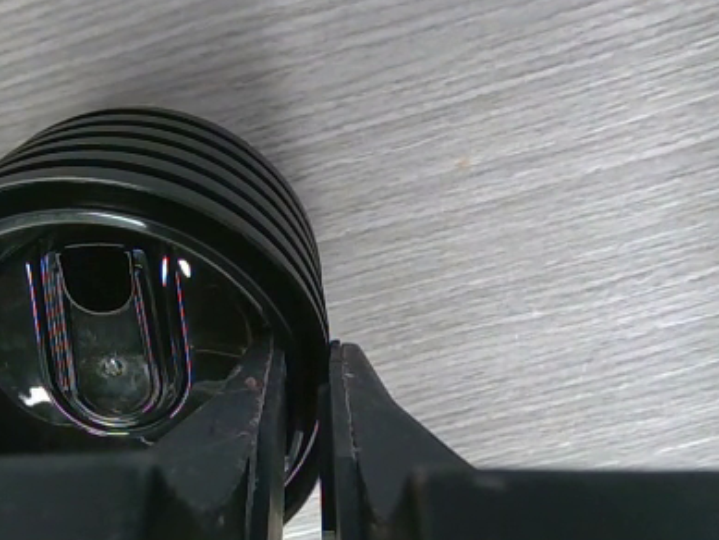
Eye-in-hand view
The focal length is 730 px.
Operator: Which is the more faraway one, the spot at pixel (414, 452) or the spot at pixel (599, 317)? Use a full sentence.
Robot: Between the spot at pixel (599, 317) and the spot at pixel (414, 452), the one that lies farther from the camera is the spot at pixel (599, 317).
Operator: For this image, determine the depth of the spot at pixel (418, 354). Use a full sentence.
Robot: The spot at pixel (418, 354) has a depth from the camera of 23.0cm.
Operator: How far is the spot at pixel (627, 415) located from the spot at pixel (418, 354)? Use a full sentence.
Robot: The real-world distance between the spot at pixel (627, 415) and the spot at pixel (418, 354) is approximately 7.1cm.
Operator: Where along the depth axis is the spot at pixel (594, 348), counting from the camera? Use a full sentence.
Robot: The spot at pixel (594, 348) sits 23.1cm from the camera.
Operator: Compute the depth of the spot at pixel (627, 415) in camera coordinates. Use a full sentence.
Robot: The distance between the lens and the spot at pixel (627, 415) is 23.7cm.
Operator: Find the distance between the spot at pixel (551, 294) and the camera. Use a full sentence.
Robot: Along the camera's viewing axis, the spot at pixel (551, 294) is 22.6cm out.
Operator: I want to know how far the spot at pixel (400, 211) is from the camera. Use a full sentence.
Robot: The depth of the spot at pixel (400, 211) is 21.8cm.
